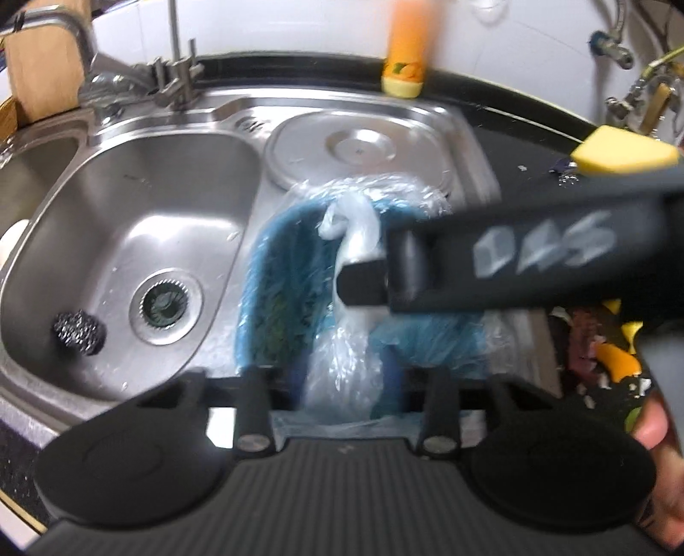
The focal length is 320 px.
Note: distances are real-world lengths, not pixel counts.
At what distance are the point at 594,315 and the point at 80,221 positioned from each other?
605 mm

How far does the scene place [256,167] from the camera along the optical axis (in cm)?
32.4

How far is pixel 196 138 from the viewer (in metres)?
0.346

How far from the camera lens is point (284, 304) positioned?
29.5 centimetres

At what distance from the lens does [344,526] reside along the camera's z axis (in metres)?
0.038

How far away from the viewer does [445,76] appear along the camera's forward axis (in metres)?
0.395

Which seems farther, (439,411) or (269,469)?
(439,411)

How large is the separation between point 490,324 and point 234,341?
7.04 inches

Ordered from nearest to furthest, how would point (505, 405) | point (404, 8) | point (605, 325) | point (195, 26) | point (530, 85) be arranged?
point (505, 405), point (605, 325), point (404, 8), point (195, 26), point (530, 85)

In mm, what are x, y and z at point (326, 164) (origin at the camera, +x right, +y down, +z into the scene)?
(-18, -109, 305)

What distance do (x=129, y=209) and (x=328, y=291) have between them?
13.07 inches

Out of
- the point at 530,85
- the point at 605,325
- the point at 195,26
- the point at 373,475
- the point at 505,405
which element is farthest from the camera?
the point at 530,85

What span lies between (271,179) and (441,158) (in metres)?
0.190

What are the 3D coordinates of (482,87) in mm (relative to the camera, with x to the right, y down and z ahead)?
(214, -288, 400)

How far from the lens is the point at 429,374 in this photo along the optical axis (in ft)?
0.311

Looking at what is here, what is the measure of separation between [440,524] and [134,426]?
67mm

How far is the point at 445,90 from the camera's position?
412 mm

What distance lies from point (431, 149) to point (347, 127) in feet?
0.335

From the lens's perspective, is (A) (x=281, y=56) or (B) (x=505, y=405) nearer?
(B) (x=505, y=405)

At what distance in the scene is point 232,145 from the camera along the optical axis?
0.345m

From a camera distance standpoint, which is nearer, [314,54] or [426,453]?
[426,453]

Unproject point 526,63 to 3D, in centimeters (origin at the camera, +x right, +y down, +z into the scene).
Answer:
(28.4, -33.0, 35.7)

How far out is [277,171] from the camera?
29.0cm
